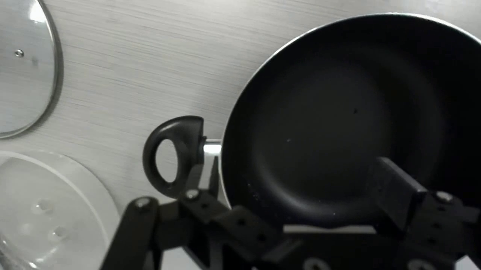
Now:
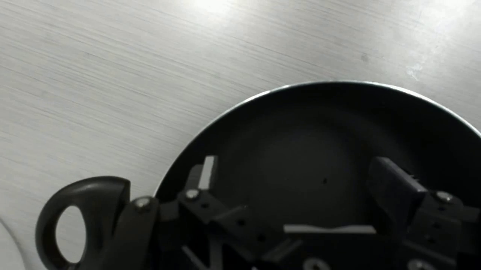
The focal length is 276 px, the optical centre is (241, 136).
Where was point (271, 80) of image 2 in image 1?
[303, 29]
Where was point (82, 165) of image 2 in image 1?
[151, 122]
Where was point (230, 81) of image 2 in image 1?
[267, 34]
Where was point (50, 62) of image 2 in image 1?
[116, 38]
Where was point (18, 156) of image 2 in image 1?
[100, 120]
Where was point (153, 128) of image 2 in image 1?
[205, 84]
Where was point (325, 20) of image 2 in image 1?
out of view
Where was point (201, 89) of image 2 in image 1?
[243, 45]
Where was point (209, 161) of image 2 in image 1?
on the gripper
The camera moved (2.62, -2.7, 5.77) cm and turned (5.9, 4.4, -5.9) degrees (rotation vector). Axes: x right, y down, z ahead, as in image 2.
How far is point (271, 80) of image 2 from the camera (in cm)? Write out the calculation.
In image 1: (303, 29)
Lens distortion: small
With the camera's turn undone = (303, 29) rotated by (-5.9, -4.4, 5.9) degrees = (288, 67)
Parallax in x = 288 − 271 = 17 px
Pixels from centre = 288 − 241 = 47 px
Depth = (focal length × move right − pixels from centre × move ahead) / parallax = (276 × 2.62 − 47 × 5.77) / 17 = (723.12 − 271.19) / 17 = 451.93 / 17 = 26.6 cm
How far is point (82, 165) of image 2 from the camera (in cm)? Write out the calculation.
In image 1: (151, 122)
Lens distortion: small
With the camera's turn undone = (151, 122) rotated by (-5.9, -4.4, 5.9) degrees = (128, 140)
Parallax in x = 128 − 82 = 46 px
Pixels from centre = 128 − 241 = -113 px
Depth = (focal length × move right − pixels from centre × move ahead) / parallax = (276 × 2.62 − (-113) × 5.77) / 46 = (723.12 − (-652.01)) / 46 = 1375.13 / 46 = 29.9 cm
